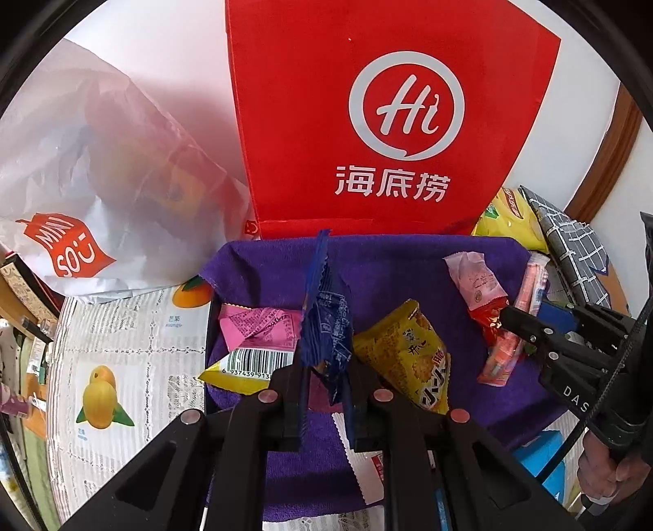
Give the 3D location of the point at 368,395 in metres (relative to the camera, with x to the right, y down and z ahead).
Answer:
(0.015, 0.037, 0.077)

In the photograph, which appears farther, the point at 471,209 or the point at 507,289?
the point at 507,289

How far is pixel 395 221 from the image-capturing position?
0.215m

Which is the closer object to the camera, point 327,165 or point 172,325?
point 327,165

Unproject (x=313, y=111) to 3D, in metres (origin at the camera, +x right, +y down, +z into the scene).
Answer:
(-0.006, -0.108, 0.131)

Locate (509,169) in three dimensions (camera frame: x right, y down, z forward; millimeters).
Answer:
(169, -103, 161)

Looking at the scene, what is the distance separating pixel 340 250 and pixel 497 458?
19.9cm

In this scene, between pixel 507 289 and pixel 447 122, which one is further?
pixel 507 289

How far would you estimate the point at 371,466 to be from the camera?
0.402 ft

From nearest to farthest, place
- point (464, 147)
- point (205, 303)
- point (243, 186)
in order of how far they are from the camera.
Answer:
point (464, 147) < point (205, 303) < point (243, 186)

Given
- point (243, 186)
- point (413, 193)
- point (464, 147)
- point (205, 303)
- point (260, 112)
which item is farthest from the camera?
point (243, 186)

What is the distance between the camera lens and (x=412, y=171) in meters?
0.172

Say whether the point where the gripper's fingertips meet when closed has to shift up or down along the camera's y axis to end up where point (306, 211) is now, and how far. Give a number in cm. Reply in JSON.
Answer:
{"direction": "up", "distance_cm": 9.5}

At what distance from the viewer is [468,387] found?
0.177 metres

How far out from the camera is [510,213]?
0.851 feet

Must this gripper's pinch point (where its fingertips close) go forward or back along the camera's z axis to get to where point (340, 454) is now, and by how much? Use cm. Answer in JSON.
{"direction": "forward", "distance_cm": 1.9}

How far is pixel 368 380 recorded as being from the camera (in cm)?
8.6

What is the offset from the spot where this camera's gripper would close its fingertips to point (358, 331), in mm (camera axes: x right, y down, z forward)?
(30, 5, 76)

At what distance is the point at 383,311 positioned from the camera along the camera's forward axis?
217 mm

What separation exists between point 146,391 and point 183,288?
0.354ft

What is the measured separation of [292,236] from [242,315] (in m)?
0.086

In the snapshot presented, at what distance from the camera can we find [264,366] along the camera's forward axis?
123mm

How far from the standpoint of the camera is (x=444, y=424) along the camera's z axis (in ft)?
0.203

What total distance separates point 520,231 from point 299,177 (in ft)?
0.973

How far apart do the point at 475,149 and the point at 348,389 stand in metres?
0.194

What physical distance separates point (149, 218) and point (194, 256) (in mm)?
62

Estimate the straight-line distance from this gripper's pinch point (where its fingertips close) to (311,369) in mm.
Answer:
36
